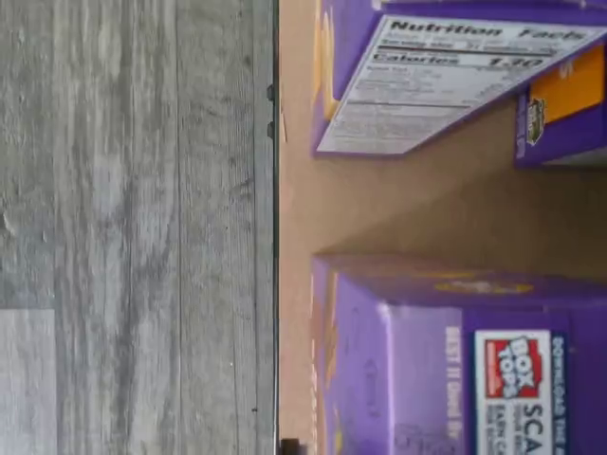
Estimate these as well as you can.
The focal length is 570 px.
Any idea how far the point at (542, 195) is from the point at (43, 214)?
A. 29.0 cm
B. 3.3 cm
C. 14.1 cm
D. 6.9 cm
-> A. 29.0 cm
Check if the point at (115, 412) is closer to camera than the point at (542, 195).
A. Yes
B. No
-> B. No
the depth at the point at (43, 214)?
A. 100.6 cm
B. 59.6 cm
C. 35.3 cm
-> C. 35.3 cm
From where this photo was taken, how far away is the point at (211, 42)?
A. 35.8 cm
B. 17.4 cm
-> A. 35.8 cm
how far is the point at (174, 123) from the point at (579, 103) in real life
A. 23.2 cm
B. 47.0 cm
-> A. 23.2 cm
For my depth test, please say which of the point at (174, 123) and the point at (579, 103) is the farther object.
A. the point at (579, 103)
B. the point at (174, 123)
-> B. the point at (174, 123)
